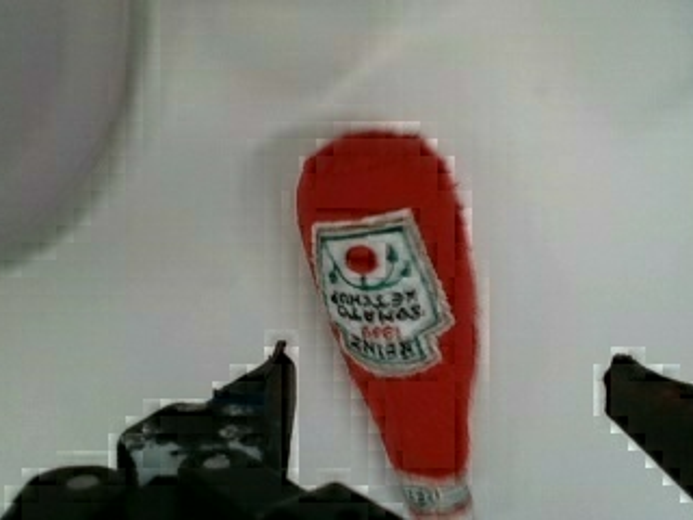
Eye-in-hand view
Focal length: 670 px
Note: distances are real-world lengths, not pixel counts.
Can you estimate how far the spot at pixel (146, 209) is from the spot at pixel (217, 330)?
Close to 6.3 centimeters.

Need depth of the spot at pixel (525, 66) from the camera.
Depth: 30.1 centimeters.

The spot at pixel (525, 66) and the spot at pixel (533, 83): distance?
My estimate is 0.9 centimeters.

What depth does the camera see the spot at pixel (685, 248) at?
Looks like 29.2 centimeters.

What's the depth of the spot at pixel (146, 209) in this frame?
Its depth is about 29.7 centimeters.

